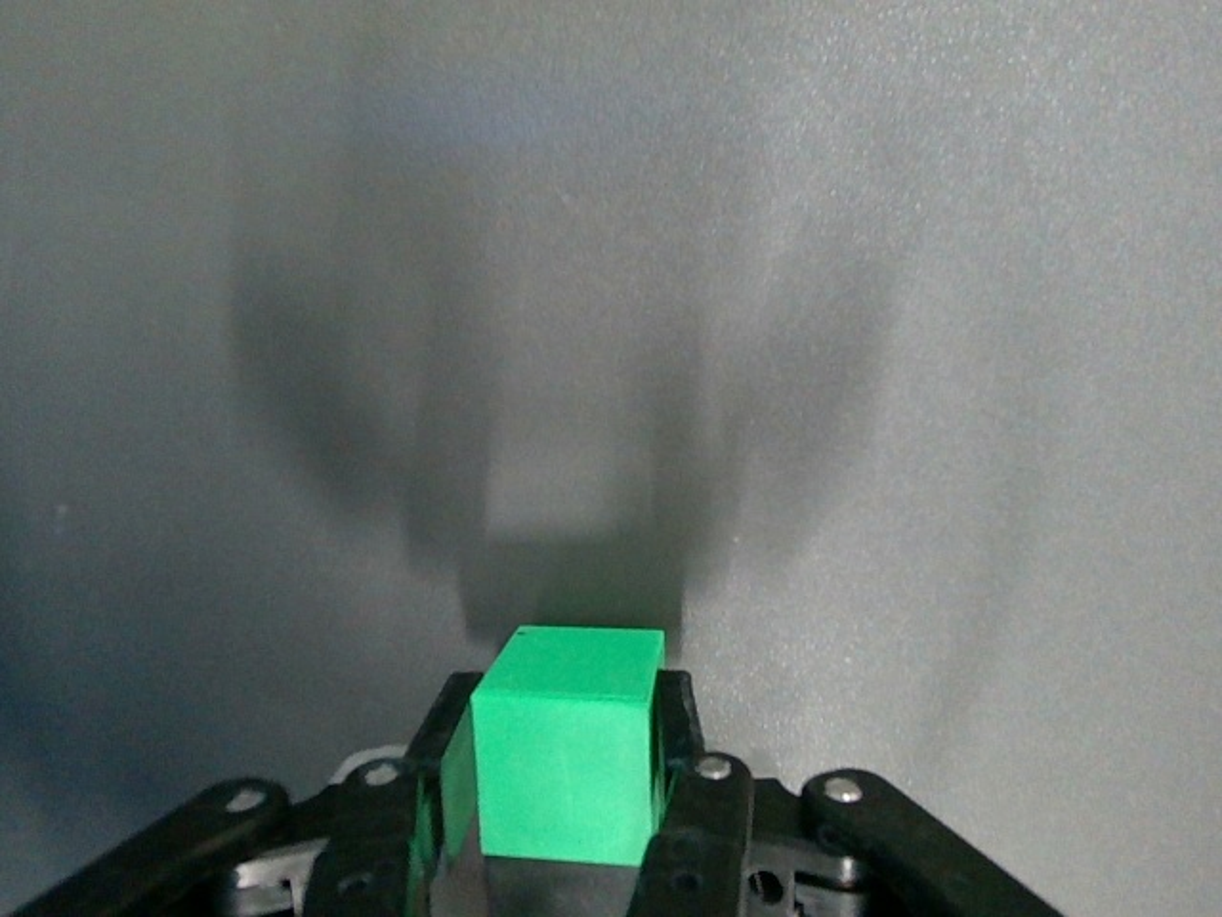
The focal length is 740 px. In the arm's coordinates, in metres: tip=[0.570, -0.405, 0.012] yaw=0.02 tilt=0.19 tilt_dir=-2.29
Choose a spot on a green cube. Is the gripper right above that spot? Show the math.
Green cube: at (569, 744)
Going straight down, the gripper lands at: (570, 746)
Error right in the picture ~ 0.005 m
Error up in the picture ~ 0.018 m
Picture right, in the arm's axes = (cos(yaw), sin(yaw)) = (cos(0.02), sin(0.02)) = (1.000, 0.020)
Picture up, in the arm's axes = (-sin(yaw), cos(yaw)) = (-0.020, 1.000)
Move = error right * picture right + error up * picture up = 0.005 * (1.000, 0.020) + 0.018 * (-0.020, 1.000) = (0.005, 0.018) m
Target = tip + move = (0.570, -0.405) + (0.005, 0.018) = (0.575, -0.387) m
Length of the move = sqrt(0.005**2 + 0.018**2) = 0.019 m
Lined up (within 0.02 m)? 0.019 < 0.02, so yes
